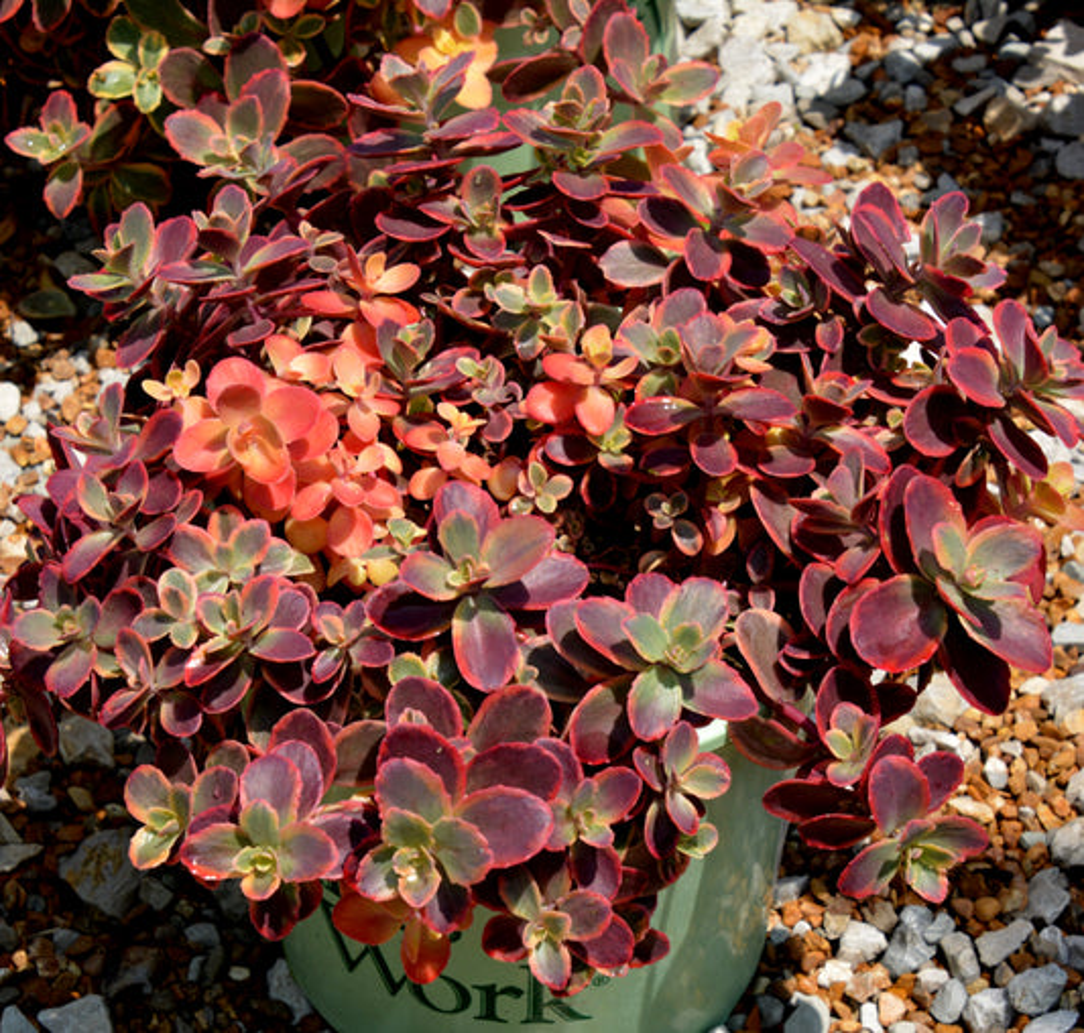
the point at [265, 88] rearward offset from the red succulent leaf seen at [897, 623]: 109 millimeters
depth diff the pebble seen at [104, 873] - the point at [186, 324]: 129 millimeters
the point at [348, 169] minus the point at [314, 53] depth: -154 millimeters
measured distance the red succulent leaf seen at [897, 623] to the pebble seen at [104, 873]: 347 millimeters
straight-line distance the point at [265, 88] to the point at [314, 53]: 167 millimeters
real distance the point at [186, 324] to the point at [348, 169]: 76 millimeters
